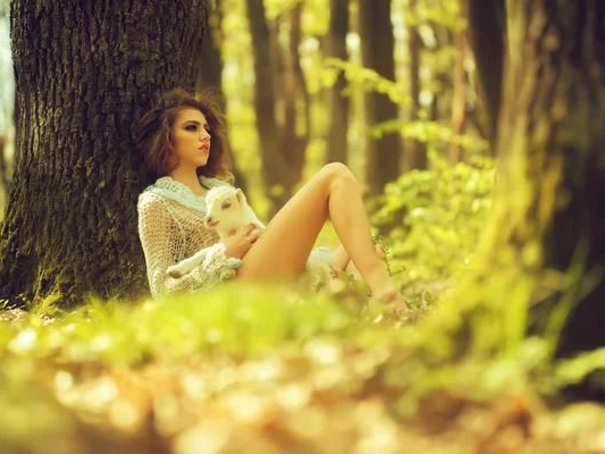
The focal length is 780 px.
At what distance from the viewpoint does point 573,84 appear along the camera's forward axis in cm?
277

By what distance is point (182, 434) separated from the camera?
7.03ft

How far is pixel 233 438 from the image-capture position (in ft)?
6.71

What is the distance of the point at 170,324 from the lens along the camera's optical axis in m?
2.99

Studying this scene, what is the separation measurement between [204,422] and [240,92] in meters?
21.0

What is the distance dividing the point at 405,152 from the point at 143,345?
15557 millimetres

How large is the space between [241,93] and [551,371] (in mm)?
20607

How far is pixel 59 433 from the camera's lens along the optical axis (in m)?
2.01

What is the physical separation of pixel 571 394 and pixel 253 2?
1074cm

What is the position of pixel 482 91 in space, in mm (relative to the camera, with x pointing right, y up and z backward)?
(1895, 1424, -8200)

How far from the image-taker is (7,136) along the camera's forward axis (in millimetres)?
21089

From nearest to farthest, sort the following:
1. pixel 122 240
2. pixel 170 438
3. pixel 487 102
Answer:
pixel 170 438 < pixel 122 240 < pixel 487 102

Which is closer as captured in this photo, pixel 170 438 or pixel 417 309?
pixel 170 438

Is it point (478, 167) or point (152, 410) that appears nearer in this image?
point (152, 410)

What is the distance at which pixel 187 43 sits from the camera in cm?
552

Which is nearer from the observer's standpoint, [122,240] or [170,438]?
[170,438]

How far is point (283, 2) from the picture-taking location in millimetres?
15638

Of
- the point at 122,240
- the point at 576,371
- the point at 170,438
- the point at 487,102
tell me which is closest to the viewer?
the point at 170,438

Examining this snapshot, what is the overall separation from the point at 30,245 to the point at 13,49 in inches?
55.5

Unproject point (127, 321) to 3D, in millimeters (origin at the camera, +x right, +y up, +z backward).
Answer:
(-717, -389, -3195)

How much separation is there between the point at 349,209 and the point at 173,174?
138cm

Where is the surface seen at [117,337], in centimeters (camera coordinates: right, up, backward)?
(-73, -44, -307)

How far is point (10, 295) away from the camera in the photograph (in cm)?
530
